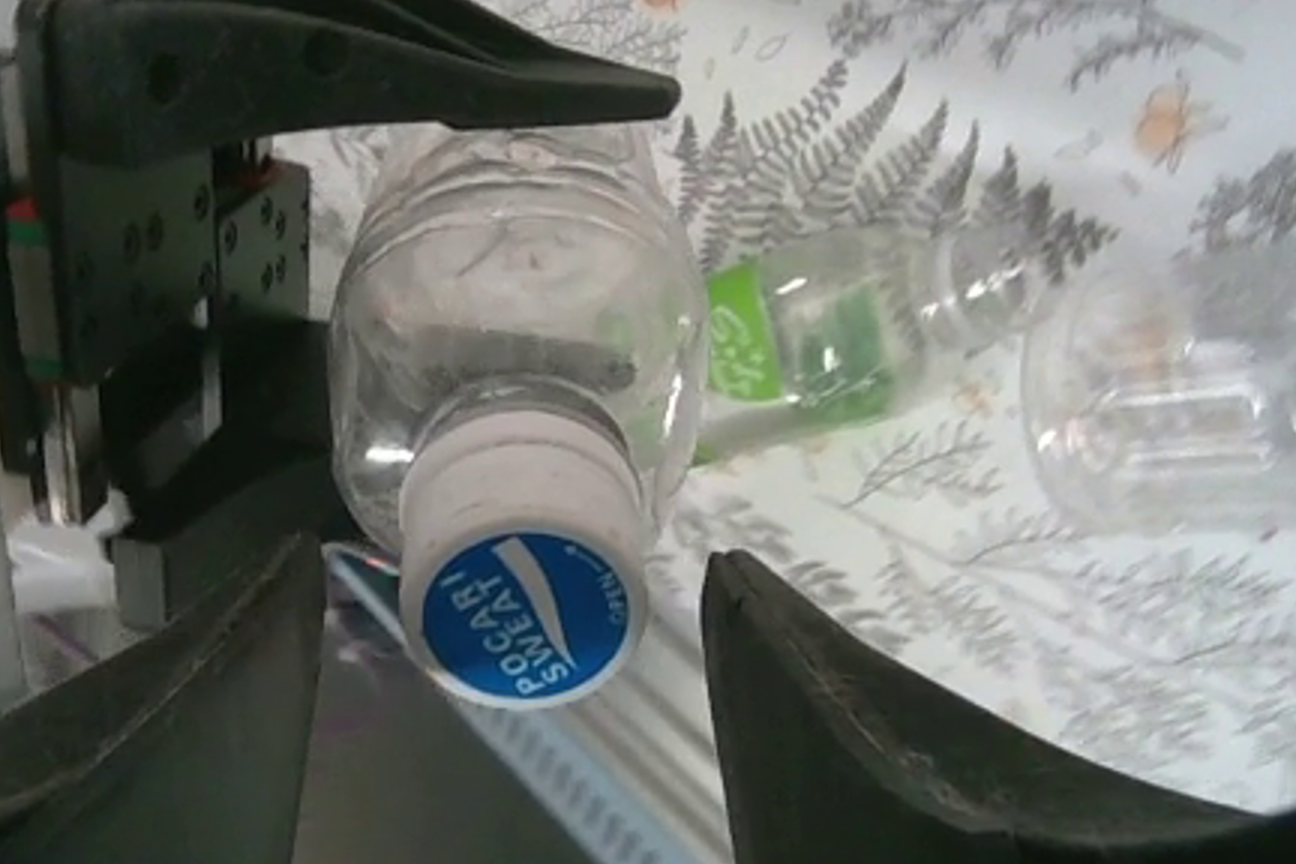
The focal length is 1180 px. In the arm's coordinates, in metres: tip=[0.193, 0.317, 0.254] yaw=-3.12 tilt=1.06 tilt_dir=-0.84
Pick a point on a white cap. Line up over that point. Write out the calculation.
White cap: at (523, 571)
Going straight down, the gripper lands at: (511, 566)
Gap right in the image ≈ 0.012 m
Gap up in the image ≈ 0.005 m
Image right, in the arm's axes = (cos(yaw), sin(yaw)) = (cos(-3.12), sin(-3.12)) = (-1.000, -0.022)
Image up, in the arm's axes = (-sin(yaw), cos(yaw)) = (0.022, -1.000)
Move = gap right × image right + gap up × image up = 0.012 × (-1.000, -0.022) + 0.005 × (0.022, -1.000) = (-0.012, -0.005) m
New position = tip + move = (0.193, 0.317) + (-0.012, -0.005) = (0.181, 0.312) m
Length of the move = √((-0.012)² + (-0.005)²) = 0.013 m
Lined up to begin with (within 0.02 m)? 0.013 < 0.02, so yes
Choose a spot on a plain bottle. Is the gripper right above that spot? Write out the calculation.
Plain bottle: at (514, 361)
Going straight down, the gripper lands at: (511, 566)
Gap right in the image ≈ -0.014 m
Gap up in the image ≈ 0.024 m
Image right, in the arm's axes = (cos(yaw), sin(yaw)) = (cos(-3.12), sin(-3.12)) = (-1.000, -0.022)
Image up, in the arm's axes = (-sin(yaw), cos(yaw)) = (0.022, -1.000)
Move = gap right × image right + gap up × image up = -0.014 × (-1.000, -0.022) + 0.024 × (0.022, -1.000) = (0.015, -0.024) m
New position = tip + move = (0.193, 0.317) + (0.015, -0.024) = (0.208, 0.293) m
Length of the move = √(0.015² + (-0.024)²) = 0.028 m
Lined up (within 0.02 m)? 0.028 ≥ 0.02, so no
